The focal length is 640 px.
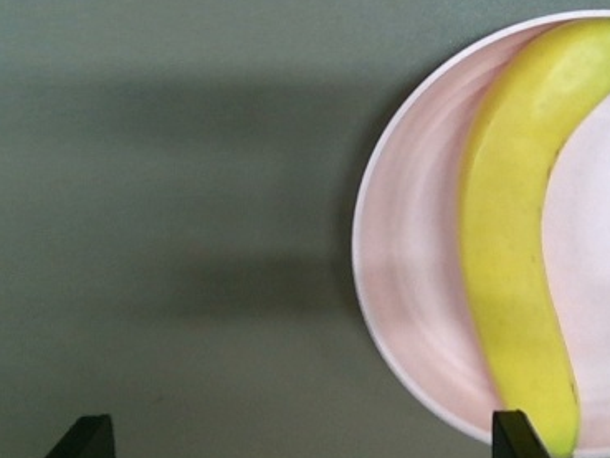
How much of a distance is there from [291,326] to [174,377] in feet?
0.223

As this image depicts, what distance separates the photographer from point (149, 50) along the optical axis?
292mm

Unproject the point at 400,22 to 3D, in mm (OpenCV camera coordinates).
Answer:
(42, -90, 272)

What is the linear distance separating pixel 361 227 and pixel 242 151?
0.067 meters

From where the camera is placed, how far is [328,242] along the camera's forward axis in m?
0.303

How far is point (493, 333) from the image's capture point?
10.34 inches

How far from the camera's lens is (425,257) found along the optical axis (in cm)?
28.5

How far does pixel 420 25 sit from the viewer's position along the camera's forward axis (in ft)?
0.890

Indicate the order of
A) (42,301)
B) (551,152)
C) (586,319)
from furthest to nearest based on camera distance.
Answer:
1. (42,301)
2. (586,319)
3. (551,152)

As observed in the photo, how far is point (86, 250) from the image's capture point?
1.058 ft

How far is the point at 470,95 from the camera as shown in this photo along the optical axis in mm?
259

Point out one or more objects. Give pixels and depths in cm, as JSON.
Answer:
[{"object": "banana", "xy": [516, 222], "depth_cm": 24.8}]

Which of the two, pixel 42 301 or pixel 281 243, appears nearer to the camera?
pixel 281 243

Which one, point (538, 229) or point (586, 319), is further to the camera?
point (586, 319)

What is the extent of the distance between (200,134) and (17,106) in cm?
9.0

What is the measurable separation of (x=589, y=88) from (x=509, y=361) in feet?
0.376

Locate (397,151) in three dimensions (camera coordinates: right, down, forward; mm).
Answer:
(40, -33, 269)

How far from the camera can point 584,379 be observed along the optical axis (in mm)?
292
